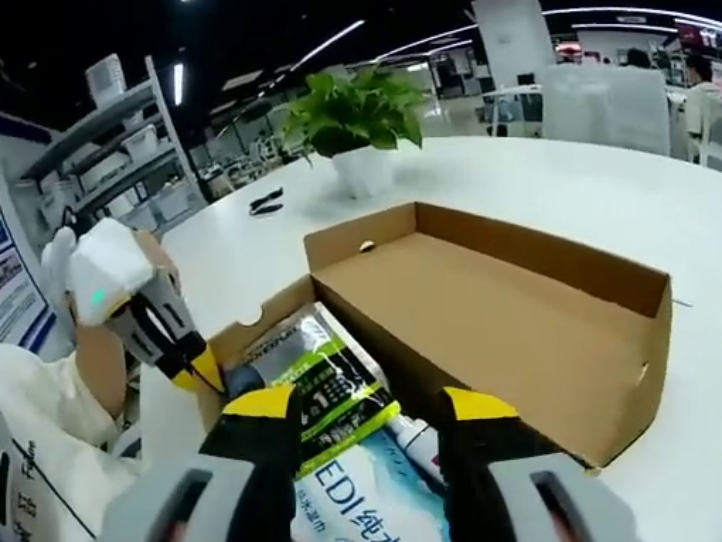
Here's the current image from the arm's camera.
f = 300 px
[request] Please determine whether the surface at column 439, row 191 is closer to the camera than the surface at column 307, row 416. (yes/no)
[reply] no
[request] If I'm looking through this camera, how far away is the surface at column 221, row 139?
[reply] 444.9 centimeters
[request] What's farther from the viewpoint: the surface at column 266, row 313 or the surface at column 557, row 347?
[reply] the surface at column 266, row 313
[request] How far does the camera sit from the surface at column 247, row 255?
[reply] 65.5 centimeters
